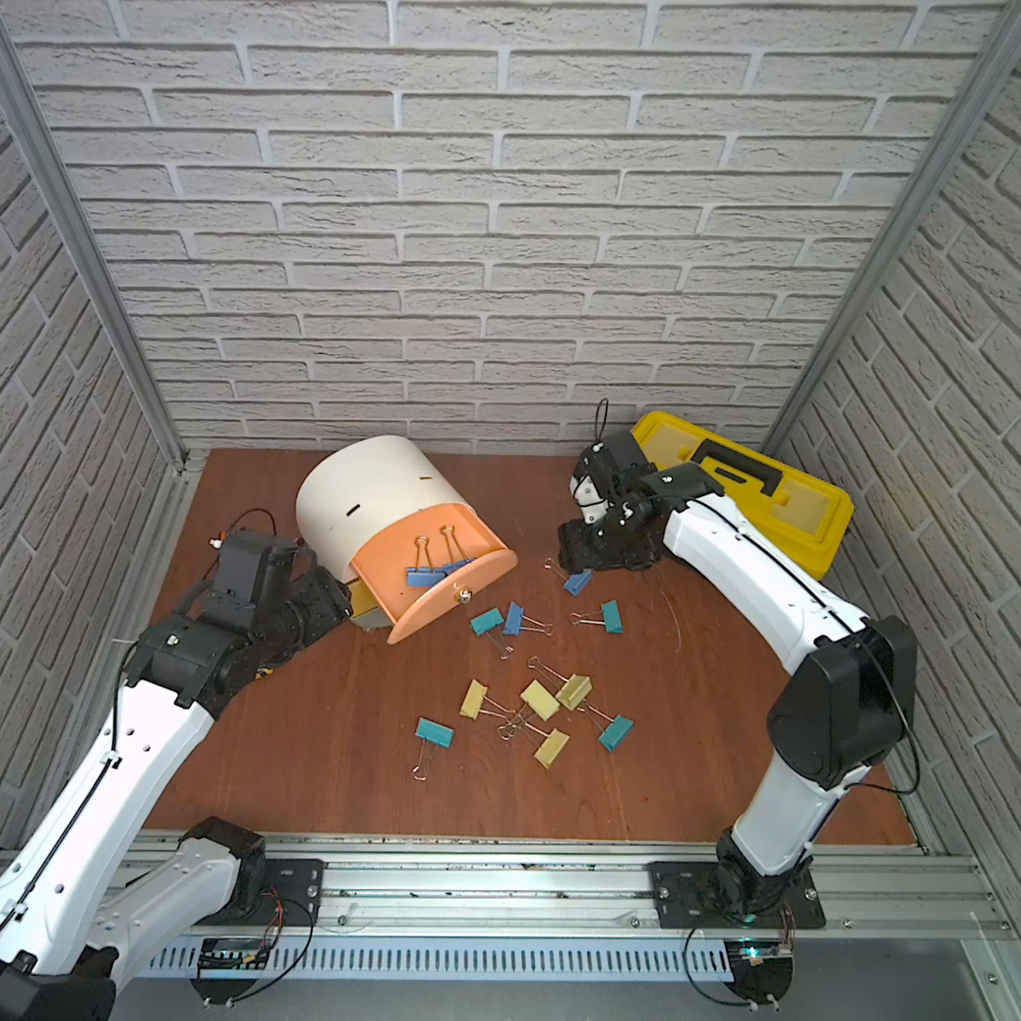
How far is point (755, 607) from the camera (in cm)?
53.7
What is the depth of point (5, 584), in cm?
77.5
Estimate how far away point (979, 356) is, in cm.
76.9
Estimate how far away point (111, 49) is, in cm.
74.8
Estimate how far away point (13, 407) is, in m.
0.786
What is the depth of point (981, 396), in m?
0.769
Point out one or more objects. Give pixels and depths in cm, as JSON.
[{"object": "white round drawer cabinet", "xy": [366, 484], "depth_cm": 90.3}, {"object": "orange top drawer", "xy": [384, 567], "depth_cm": 84.3}, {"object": "aluminium base rail", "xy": [491, 888], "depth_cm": 77.3}]
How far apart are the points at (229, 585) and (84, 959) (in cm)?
28.3
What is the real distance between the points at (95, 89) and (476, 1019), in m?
1.205
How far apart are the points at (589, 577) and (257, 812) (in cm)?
61.7
